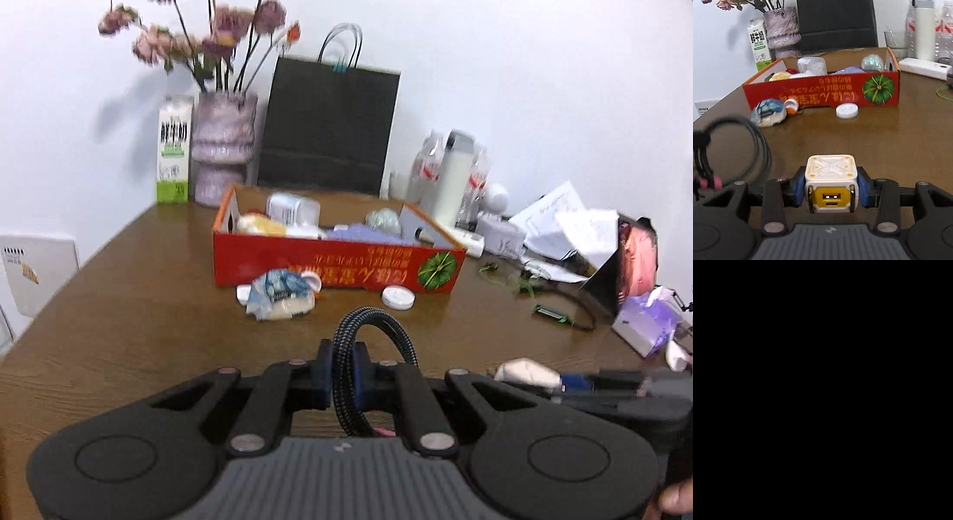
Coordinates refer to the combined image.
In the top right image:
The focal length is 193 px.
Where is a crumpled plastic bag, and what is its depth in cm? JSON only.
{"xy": [768, 112], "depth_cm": 35.0}
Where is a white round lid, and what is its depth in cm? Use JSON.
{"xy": [846, 111], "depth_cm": 33.9}
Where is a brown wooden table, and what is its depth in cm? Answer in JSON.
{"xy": [896, 135], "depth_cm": 27.5}
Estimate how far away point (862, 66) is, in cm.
49.1
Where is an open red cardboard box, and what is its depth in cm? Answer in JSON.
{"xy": [821, 92], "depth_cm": 35.8}
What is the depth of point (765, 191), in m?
0.080
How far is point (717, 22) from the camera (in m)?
0.751
